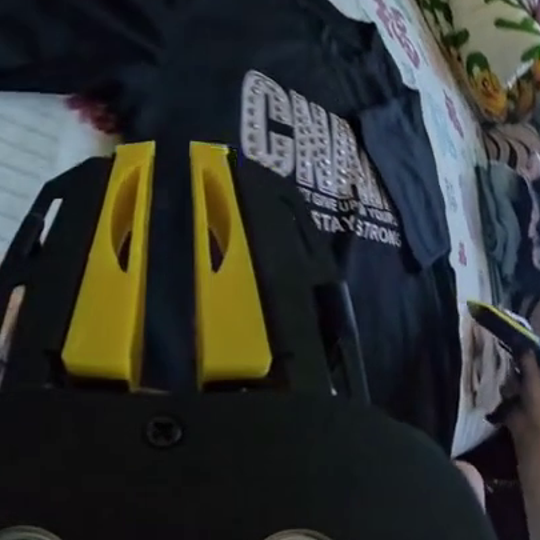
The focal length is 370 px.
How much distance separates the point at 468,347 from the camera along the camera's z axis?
0.737 meters

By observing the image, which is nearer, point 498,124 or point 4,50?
point 4,50

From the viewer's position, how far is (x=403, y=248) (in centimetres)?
52.7

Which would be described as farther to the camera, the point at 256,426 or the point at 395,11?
the point at 395,11

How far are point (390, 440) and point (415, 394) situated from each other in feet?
1.694

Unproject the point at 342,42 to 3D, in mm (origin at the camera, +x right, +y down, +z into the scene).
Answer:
(130, -337, 510)

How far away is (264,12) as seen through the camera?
38.0cm

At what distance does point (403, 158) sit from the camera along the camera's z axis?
557 millimetres

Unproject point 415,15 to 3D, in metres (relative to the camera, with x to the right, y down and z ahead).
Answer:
(0.536, -0.772, 1.018)

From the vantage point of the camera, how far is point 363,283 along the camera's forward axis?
441 millimetres

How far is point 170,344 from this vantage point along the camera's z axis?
262 mm

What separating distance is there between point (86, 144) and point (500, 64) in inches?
53.12

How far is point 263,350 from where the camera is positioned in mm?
74

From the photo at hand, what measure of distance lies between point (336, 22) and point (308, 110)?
23.7cm

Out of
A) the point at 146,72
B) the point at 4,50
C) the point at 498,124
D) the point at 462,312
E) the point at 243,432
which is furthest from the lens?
the point at 498,124

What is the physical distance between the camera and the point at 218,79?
316 millimetres

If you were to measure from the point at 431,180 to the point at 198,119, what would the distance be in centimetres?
46.8

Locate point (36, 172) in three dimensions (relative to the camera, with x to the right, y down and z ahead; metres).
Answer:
(-0.145, -0.054, 0.198)

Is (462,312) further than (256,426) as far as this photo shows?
Yes

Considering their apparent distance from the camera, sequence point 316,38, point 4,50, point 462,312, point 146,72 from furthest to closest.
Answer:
point 462,312 → point 316,38 → point 146,72 → point 4,50

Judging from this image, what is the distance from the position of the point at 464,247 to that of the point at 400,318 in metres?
0.390

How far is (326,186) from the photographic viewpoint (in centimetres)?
42.3

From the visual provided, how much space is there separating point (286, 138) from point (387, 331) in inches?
10.39
